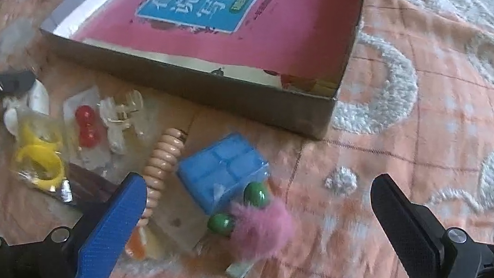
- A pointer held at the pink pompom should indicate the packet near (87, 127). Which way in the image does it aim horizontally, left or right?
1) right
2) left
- 2
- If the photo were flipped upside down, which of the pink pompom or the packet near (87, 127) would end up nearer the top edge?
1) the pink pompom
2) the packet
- 1
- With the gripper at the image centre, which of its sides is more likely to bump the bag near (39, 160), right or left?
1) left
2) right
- 1
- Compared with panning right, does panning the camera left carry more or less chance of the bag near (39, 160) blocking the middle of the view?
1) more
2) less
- 1
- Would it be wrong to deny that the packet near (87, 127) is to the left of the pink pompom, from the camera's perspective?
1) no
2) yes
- 2
